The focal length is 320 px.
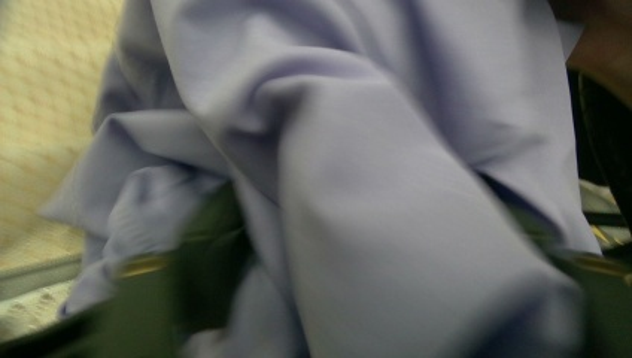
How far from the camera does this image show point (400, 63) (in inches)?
3.40

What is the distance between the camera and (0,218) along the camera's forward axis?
12.2 cm

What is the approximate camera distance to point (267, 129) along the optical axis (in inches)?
2.95

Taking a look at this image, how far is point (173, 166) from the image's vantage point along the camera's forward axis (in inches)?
3.80

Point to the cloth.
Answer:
(358, 149)

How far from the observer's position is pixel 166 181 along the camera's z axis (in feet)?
0.317
